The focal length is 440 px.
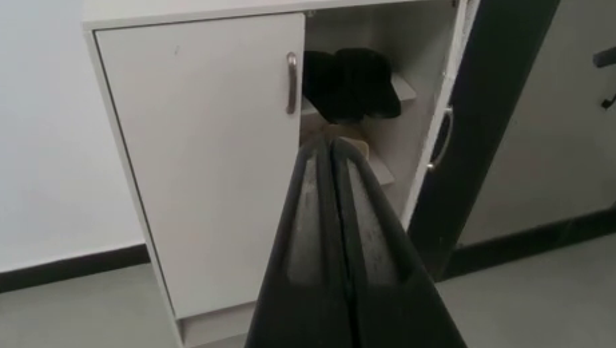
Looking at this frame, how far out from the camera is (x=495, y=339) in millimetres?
1163

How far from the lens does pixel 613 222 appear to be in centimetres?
142.4

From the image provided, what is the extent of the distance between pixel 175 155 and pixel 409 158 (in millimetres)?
485

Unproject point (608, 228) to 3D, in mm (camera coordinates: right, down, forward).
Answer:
(969, 175, 1433)

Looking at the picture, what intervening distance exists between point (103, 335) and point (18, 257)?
0.288 m

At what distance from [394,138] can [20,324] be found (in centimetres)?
101.3

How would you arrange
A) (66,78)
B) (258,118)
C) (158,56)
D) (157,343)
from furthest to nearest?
(157,343) → (66,78) → (258,118) → (158,56)

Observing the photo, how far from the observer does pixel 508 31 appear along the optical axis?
80.3cm

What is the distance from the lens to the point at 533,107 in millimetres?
850

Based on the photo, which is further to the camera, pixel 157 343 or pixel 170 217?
pixel 157 343

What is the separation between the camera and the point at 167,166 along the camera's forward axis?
63.6 cm

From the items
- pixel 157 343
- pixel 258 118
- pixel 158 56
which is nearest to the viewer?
pixel 158 56

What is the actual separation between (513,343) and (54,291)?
1.217m

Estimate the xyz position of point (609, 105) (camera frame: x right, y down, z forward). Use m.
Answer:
(0.643, -0.147, 0.943)

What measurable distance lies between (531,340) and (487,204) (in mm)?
434

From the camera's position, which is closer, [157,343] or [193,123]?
[193,123]

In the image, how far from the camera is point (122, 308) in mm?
1110

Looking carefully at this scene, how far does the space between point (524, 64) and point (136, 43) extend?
2.137 feet

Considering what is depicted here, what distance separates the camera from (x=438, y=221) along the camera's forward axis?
114.3cm

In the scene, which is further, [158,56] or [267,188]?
[267,188]

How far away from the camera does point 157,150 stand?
609mm

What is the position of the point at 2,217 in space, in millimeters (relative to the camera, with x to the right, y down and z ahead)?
(-698, 99, 965)

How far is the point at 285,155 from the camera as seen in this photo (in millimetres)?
705
